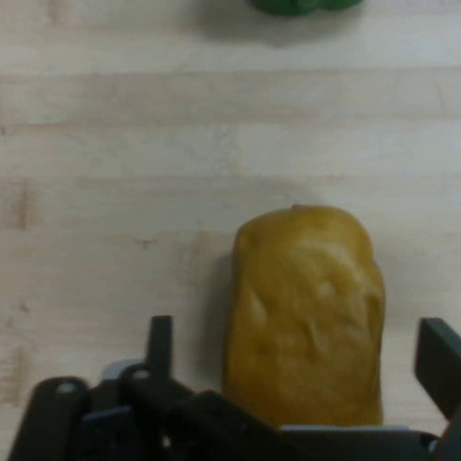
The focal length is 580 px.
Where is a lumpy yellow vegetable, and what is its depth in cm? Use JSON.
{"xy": [303, 352], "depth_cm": 17.6}
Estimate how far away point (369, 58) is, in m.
0.25
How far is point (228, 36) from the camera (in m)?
0.26
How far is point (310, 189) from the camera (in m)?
0.24
